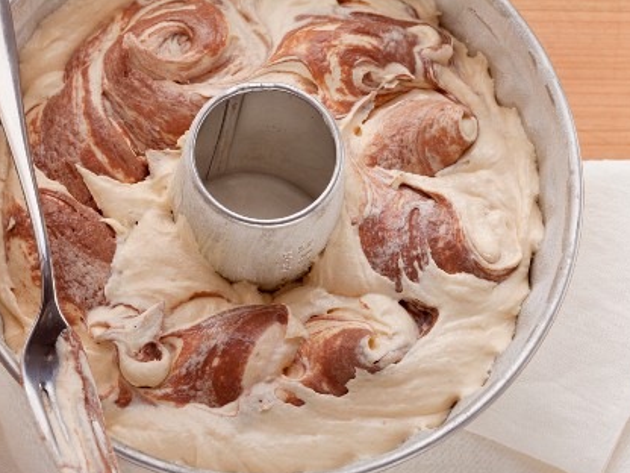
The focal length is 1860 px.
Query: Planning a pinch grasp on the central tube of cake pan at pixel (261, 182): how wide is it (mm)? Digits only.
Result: 67
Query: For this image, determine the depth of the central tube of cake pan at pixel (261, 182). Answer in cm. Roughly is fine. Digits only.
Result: 79
